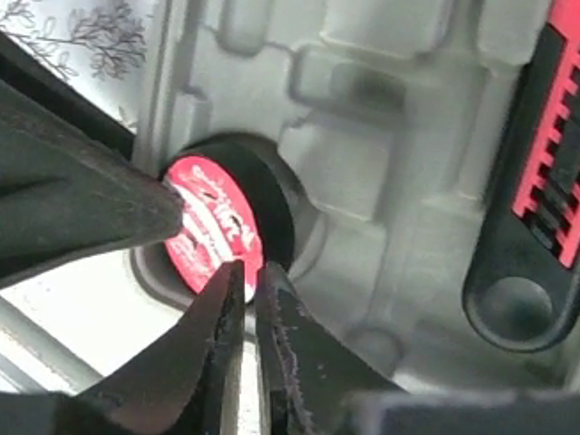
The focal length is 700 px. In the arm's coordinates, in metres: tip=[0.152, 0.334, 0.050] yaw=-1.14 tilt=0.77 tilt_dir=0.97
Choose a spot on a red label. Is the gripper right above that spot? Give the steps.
Red label: at (220, 229)
Spot straight below the gripper: (302, 244)
Offset right in the picture ≈ -0.017 m
Offset up in the picture ≈ 0.003 m
Picture right, in the arm's axes = (cos(yaw), sin(yaw)) = (cos(-1.14), sin(-1.14)) = (0.418, -0.909)
Picture up, in the arm's axes = (-sin(yaw), cos(yaw)) = (0.909, 0.418)
Move = offset right × picture right + offset up × picture up = -0.017 × (0.418, -0.909) + 0.003 × (0.909, 0.418) = (-0.004, 0.017) m
New position = tip + move = (0.152, 0.334) + (-0.004, 0.017) = (0.148, 0.351) m
Length of the move = √((-0.004)² + 0.017²) = 0.017 m
Lined up (within 0.02 m)? 0.017 < 0.02, so yes
